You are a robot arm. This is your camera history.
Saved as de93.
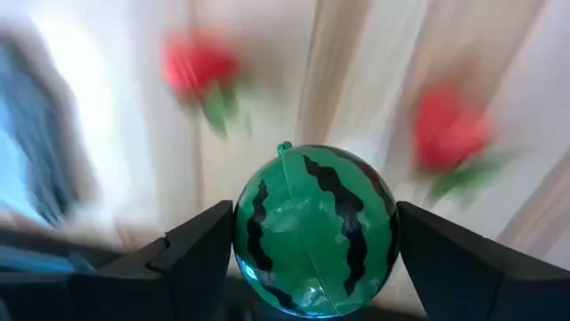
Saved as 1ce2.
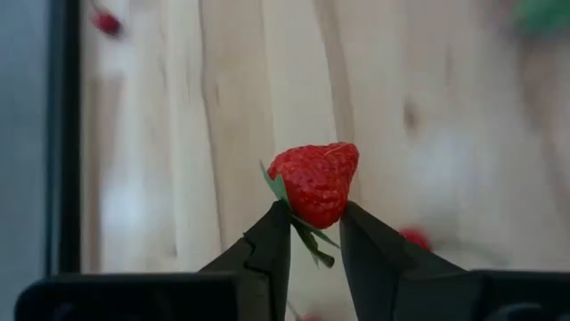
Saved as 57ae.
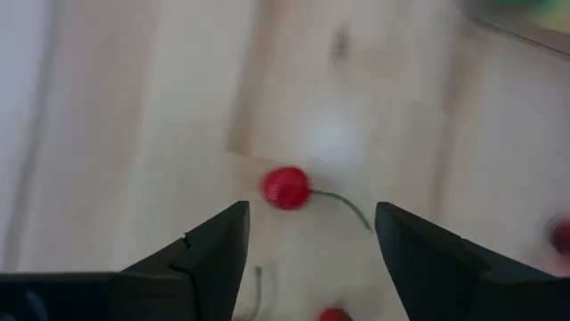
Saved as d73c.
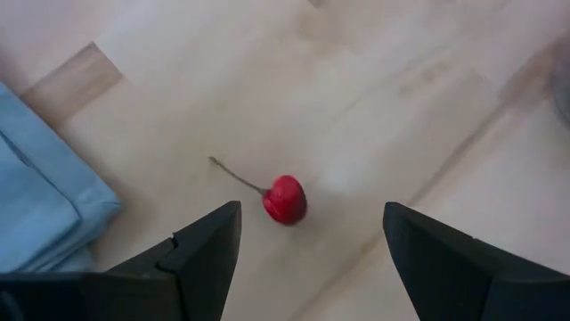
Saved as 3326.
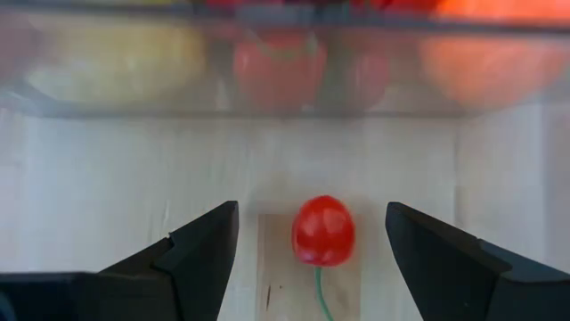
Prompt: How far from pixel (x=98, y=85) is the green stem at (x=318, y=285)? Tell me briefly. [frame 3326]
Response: Close to 10.5 cm.

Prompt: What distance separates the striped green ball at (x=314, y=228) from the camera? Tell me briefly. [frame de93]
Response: About 8.2 cm.

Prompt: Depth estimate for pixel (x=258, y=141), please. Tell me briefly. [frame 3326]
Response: It's about 11.9 cm away.

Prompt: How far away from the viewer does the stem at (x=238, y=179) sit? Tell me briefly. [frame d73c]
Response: Roughly 14.1 cm from the viewpoint.

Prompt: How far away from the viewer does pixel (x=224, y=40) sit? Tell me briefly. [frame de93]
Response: The camera is 13.5 cm from pixel (x=224, y=40).

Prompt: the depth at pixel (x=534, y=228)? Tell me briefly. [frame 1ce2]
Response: Estimated at 16.0 cm.

